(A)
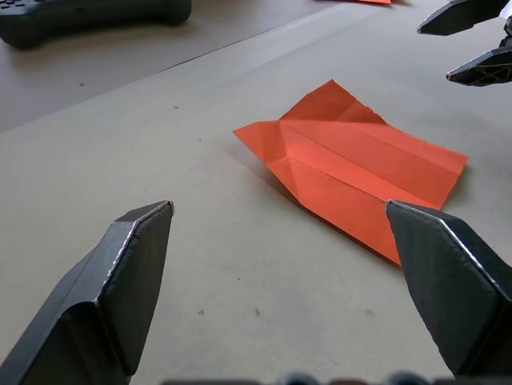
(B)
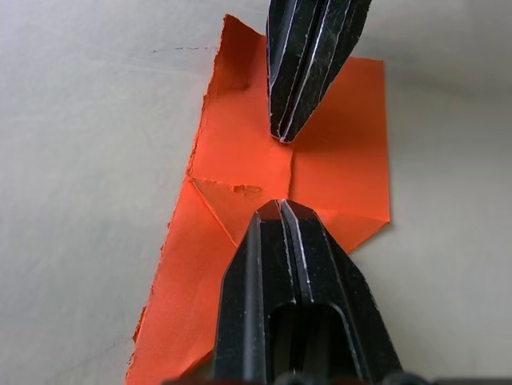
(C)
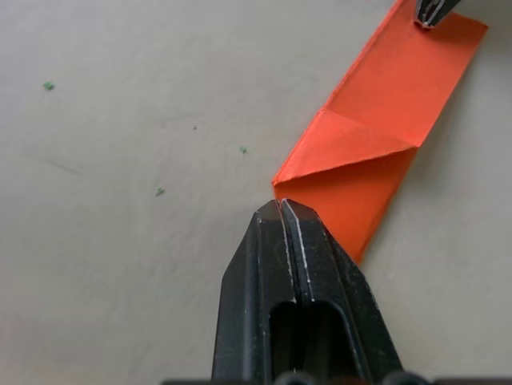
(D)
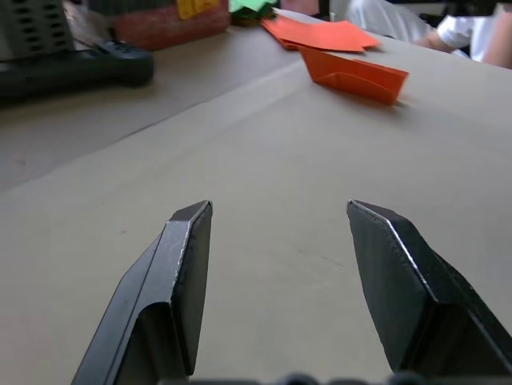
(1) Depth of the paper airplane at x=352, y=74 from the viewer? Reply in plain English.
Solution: 38.2 cm.
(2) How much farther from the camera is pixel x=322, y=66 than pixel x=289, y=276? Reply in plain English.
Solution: Approximately 20.8 cm.
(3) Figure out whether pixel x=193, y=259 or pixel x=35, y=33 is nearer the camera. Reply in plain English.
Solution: Pixel x=193, y=259 is closer.
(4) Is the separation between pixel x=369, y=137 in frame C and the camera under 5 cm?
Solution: Nope
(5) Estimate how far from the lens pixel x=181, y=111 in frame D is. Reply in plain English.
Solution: Roughly 34.6 cm.
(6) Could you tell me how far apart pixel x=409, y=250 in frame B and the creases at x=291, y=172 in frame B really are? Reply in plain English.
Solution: About 4.7 cm apart.
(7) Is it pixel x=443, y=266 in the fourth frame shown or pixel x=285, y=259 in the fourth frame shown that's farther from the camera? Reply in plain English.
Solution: Pixel x=285, y=259 in the fourth frame shown is deeper.
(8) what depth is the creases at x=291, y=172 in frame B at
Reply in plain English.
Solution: Maybe 11.3 cm.
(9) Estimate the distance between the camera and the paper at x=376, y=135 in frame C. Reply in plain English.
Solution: It's about 10.8 cm away.
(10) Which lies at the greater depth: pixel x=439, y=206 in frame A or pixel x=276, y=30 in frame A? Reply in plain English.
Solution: Pixel x=276, y=30 in frame A is further.
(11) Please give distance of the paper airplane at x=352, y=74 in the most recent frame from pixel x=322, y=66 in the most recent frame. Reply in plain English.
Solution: Roughly 3.9 cm.
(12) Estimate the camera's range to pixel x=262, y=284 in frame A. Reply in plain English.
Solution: Depth: 17.3 cm.
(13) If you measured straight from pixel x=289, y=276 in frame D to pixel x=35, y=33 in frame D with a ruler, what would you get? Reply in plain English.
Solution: It comes to 39.3 cm.
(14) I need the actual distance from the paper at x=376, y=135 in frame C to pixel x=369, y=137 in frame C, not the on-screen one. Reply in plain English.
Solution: Approximately 0.3 cm.
